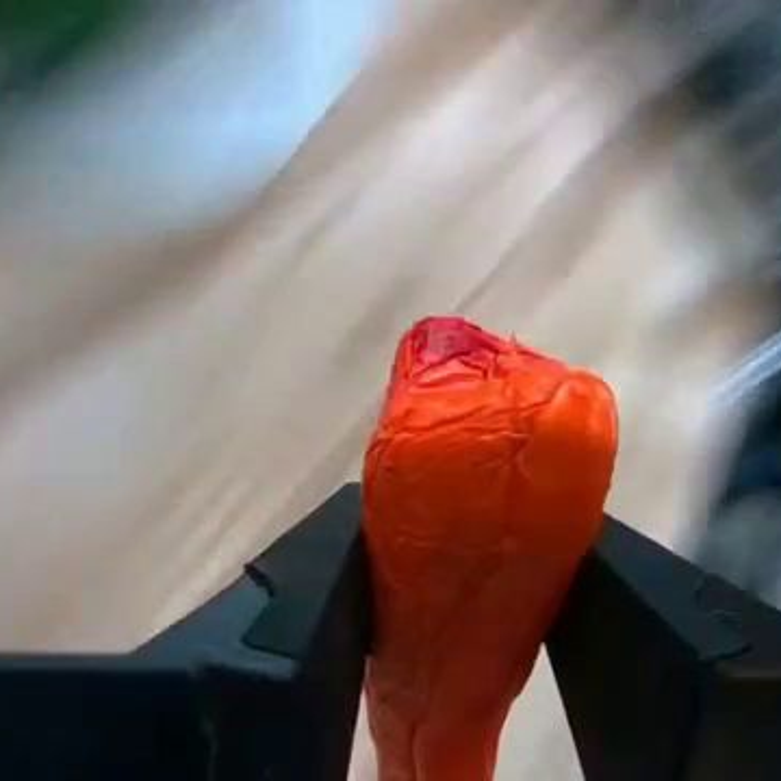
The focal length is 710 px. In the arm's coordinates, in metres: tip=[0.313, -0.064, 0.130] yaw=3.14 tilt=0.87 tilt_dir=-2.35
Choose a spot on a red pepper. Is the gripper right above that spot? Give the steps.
Red pepper: pixel (478, 541)
Going straight down, the gripper lands at: (127, 540)
Offset right in the picture ≈ -0.020 m (measured in the arm's xy plane; from this camera angle, the point appears right of the landing spot)
Offset up in the picture ≈ -0.004 m
Picture right, in the arm's axes = (cos(yaw), sin(yaw)) = (cos(3.14), sin(3.14)) = (-1.000, 0.002)
Picture up, in the arm's axes = (-sin(yaw), cos(yaw)) = (-0.002, -1.000)
Move = offset right · picture right + offset up · picture up = -0.020 · (-1.000, 0.002) + (-0.004) · (-0.002, -1.000) = (0.020, 0.004) m
Goal = tip + move = (0.313, -0.064) + (0.020, 0.004) = (0.333, -0.060) m
Distance to move = √(0.020² + 0.004²) = 0.02040 m
Lined up (within 0.02 m)? 0.02040 ≥ 0.02, so no
